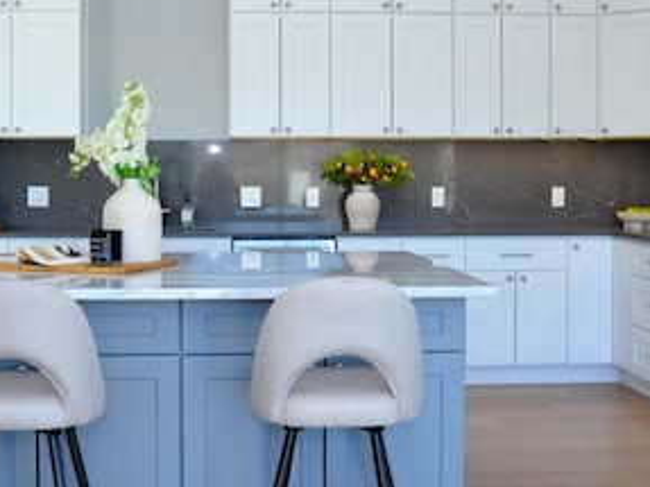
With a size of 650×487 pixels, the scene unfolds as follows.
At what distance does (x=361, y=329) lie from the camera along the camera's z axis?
2.83m

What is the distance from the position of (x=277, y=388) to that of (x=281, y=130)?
132 inches

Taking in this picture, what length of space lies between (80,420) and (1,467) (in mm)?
645

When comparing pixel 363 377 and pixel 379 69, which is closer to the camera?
pixel 363 377

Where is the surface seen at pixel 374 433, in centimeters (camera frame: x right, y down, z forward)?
(13, 49, 297)

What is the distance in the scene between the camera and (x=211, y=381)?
3.37 m

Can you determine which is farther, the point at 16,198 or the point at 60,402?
the point at 16,198

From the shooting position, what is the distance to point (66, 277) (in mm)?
3280

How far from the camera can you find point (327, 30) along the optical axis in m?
6.04

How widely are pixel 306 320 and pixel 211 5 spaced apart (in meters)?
3.94

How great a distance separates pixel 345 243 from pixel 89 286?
291 cm

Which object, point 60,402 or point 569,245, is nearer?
point 60,402

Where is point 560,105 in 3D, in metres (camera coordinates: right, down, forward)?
(1.28, -0.75, 6.23)

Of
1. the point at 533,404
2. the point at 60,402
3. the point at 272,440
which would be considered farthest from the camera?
the point at 533,404

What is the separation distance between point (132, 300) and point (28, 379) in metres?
0.42

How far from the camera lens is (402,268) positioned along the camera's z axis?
360cm

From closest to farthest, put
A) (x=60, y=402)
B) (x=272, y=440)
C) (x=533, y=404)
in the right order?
1. (x=60, y=402)
2. (x=272, y=440)
3. (x=533, y=404)

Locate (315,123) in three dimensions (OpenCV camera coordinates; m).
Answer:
(-0.05, -0.64, 6.08)

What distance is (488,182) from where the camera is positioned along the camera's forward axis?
21.8ft

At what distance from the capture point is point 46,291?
277 centimetres

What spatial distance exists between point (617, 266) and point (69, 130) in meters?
2.96

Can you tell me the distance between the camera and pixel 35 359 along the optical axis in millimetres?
2770

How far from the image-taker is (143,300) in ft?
10.8
